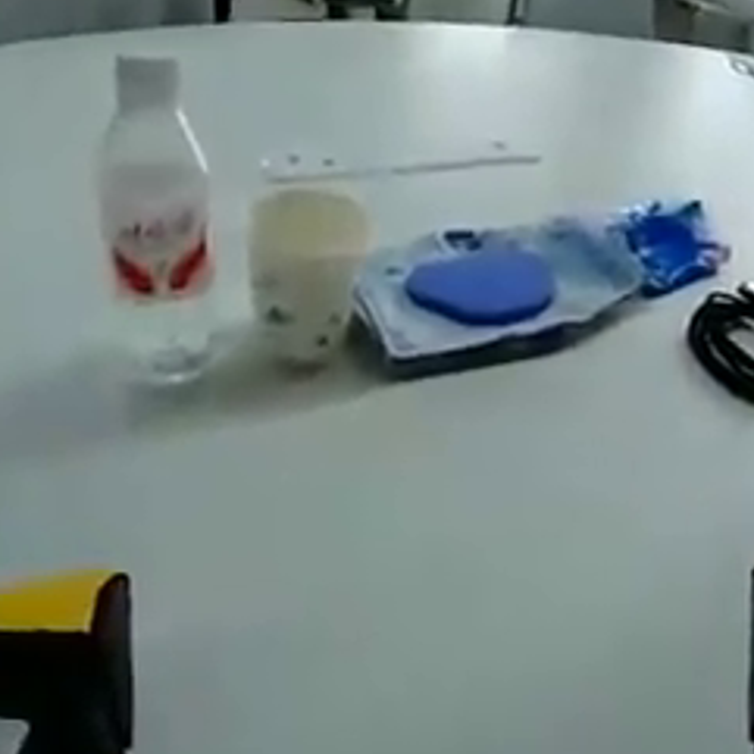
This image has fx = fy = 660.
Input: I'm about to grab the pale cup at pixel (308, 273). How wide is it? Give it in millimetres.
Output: That'd be about 55 millimetres.
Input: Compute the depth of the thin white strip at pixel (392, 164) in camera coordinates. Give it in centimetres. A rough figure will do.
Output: Roughly 62 centimetres.
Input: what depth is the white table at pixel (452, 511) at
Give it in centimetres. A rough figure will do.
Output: Maybe 30 centimetres.
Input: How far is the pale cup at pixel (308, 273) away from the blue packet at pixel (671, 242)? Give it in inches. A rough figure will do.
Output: The distance is about 14 inches.
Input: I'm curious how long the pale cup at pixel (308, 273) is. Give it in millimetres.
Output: Maybe 104 millimetres.
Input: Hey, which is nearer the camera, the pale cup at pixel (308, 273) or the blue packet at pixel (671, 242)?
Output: Going with the pale cup.
